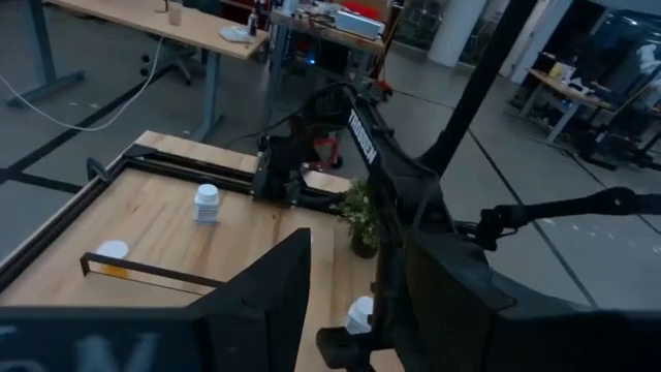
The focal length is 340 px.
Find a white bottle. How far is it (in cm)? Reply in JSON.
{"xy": [208, 197], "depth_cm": 70.1}
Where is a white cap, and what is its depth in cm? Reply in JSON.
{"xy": [114, 248], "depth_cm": 54.9}
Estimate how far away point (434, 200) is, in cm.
36.9
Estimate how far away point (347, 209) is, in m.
0.699
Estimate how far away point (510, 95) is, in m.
5.355
